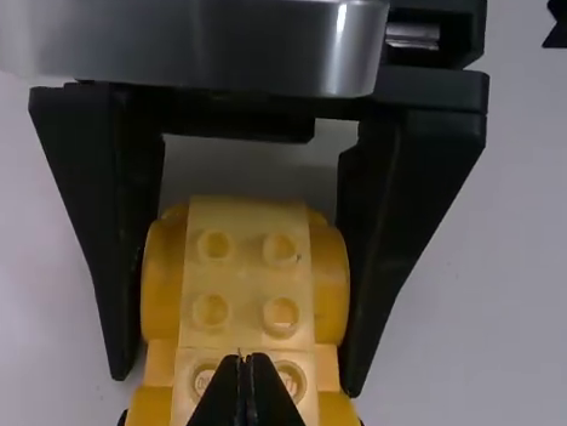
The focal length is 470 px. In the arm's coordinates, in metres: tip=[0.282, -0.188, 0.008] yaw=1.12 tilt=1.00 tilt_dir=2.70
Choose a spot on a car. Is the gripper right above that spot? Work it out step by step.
Car: at (245, 280)
Where the gripper would land: (244, 416)
Offset right in the picture ~ 0.001 m
Offset up in the picture ~ 0.025 m
Picture right, in the arm's axes = (cos(yaw), sin(yaw)) = (cos(1.12), sin(1.12)) = (0.436, 0.900)
Picture up, in the arm's axes = (-sin(yaw), cos(yaw)) = (-0.900, 0.436)
Move = offset right * picture right + offset up * picture up = 0.001 * (0.436, 0.900) + 0.025 * (-0.900, 0.436) = (-0.022, 0.012) m
Goal = tip + move = (0.282, -0.188) + (-0.022, 0.012) = (0.260, -0.176) m
Distance to move = sqrt((-0.022)**2 + 0.012**2) = 0.025 m
Lined up (within 0.02 m)? 0.025 >= 0.02, so no
